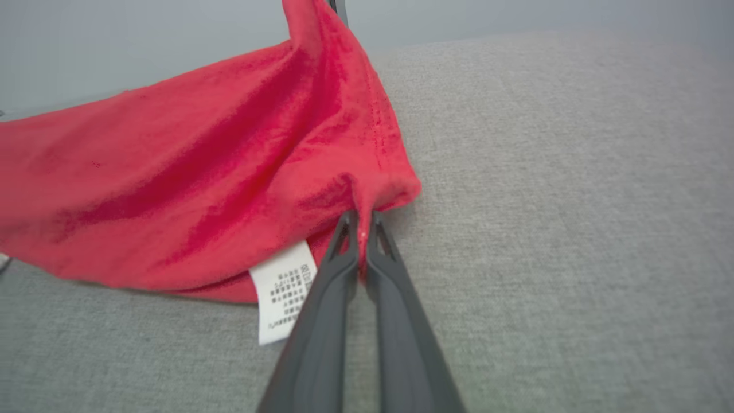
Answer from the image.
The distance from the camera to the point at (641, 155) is 14.9 cm.
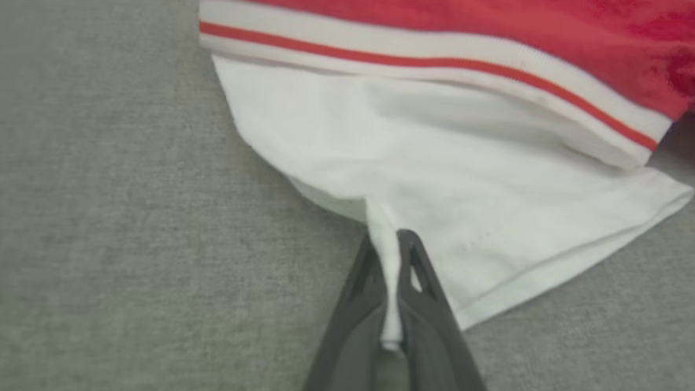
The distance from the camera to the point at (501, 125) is 12.8 cm.
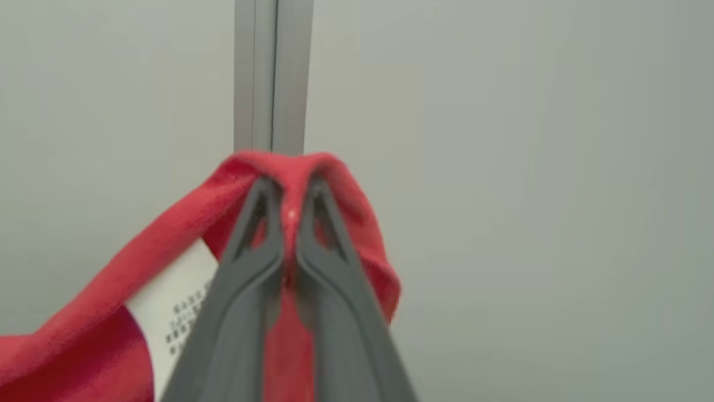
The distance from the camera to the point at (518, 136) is 42.0 cm.
